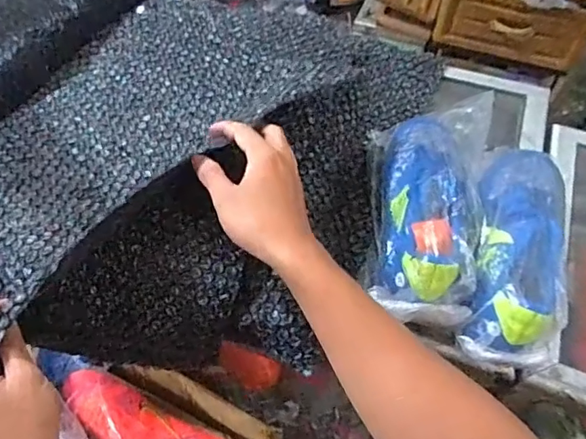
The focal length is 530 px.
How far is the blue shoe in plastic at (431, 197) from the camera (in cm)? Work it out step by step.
Opposite edges: (474, 96), (452, 330)
Real size ~ 24.1 cm
Apparent size = sqrt((474 - 452)**2 + (330 - 96)**2) = 235 px
Depth = focal length * real size / apparent size = 530 * 24.1 / 235 = 54.4 cm
